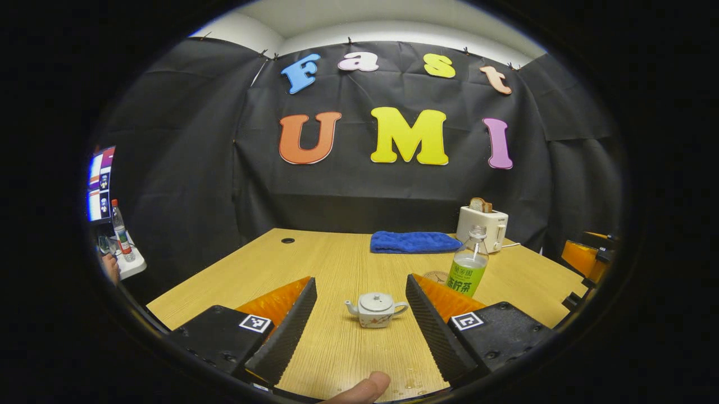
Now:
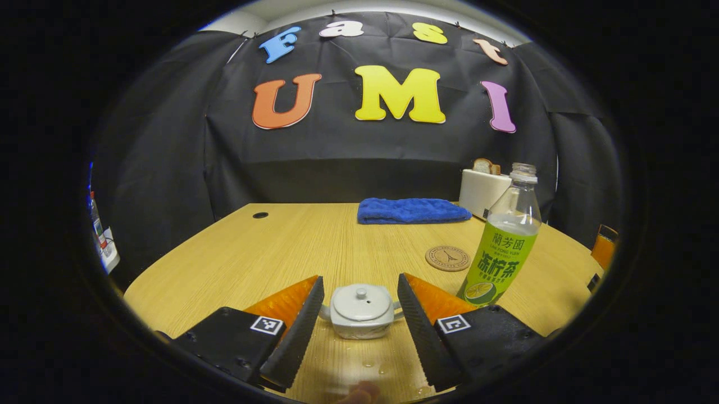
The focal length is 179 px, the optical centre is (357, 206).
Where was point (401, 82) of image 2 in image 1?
[411, 124]
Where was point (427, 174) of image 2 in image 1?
[430, 210]
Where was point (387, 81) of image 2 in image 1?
[399, 123]
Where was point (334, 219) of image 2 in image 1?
[351, 248]
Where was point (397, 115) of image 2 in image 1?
[407, 158]
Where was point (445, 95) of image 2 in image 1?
[450, 136]
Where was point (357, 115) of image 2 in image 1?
[372, 158]
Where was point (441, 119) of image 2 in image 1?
[445, 161]
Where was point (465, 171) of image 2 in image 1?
[462, 209]
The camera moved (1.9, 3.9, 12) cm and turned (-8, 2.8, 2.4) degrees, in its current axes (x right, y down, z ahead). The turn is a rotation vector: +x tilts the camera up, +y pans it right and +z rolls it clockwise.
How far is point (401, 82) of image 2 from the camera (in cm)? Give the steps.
Same point in image 1: (411, 124)
Lens distortion: too large to triangulate
Depth by eye ≈ 51.2 cm
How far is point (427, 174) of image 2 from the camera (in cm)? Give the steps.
Same point in image 1: (430, 210)
Lens distortion: small
Without the rotation = (430, 210) rotated by (8, -2.8, -2.4) degrees = (420, 182)
Shift in y = 182 − 174 = 8 px, too small to triangulate
Depth by eye ≈ 61.0 cm
